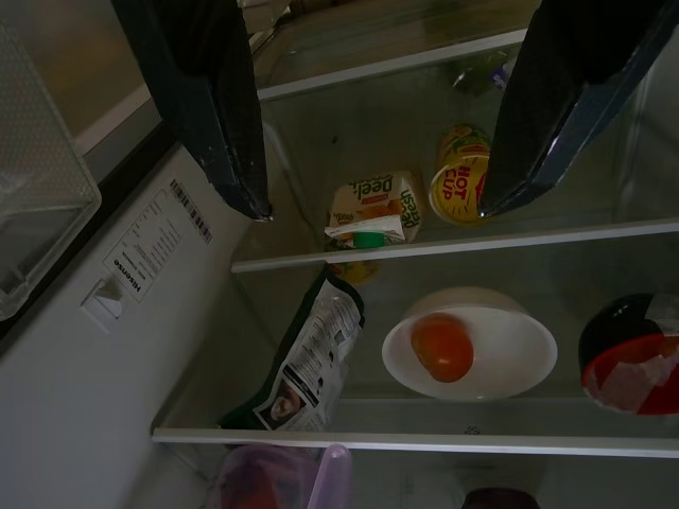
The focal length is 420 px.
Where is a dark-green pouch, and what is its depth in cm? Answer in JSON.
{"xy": [307, 366], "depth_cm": 36.9}
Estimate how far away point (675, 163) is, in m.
0.432
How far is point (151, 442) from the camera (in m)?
0.332
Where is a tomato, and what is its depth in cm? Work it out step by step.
Pixel: (441, 349)
Edge pixels: (419, 359), (468, 334)
Size in the image = √((468 − 419)² + (359 − 334)²) = 55 px
True size ≈ 5.5 cm
Depth = focal length × true size ÷ size in the image = 420 × 5.5 ÷ 55 = 42.0 cm
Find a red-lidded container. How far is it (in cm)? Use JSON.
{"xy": [631, 366], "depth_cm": 41.2}
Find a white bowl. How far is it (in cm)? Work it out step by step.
Pixel: (499, 355)
Edge pixels: (383, 344), (556, 344)
Size in the image = 556 − 383 = 173 px
True size ≈ 16.3 cm
Depth = focal length × true size ÷ size in the image = 420 × 16.3 ÷ 173 = 39.6 cm
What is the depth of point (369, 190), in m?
0.450
